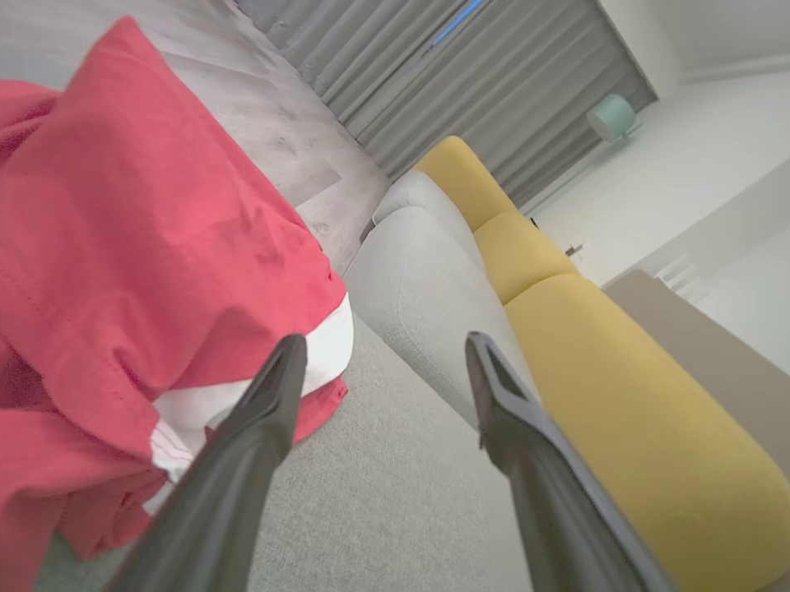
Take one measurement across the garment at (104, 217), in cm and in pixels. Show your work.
Actual size ≈ 17.7 cm
Edge pixels: (104, 35), (104, 548)
Size in pixels = 548 − 35 = 513 px
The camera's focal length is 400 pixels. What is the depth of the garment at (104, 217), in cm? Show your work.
Depth = focal length × actual size / size in pixels = 400 × 17.7 / 513 = 13.8 cm
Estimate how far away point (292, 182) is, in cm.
162.5
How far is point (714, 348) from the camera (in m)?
1.23
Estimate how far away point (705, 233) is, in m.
1.71
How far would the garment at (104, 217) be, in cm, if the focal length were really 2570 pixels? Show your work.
Depth = focal length × actual size / size in pixels = 2570 × 17.7 / 513 = 88.7 cm
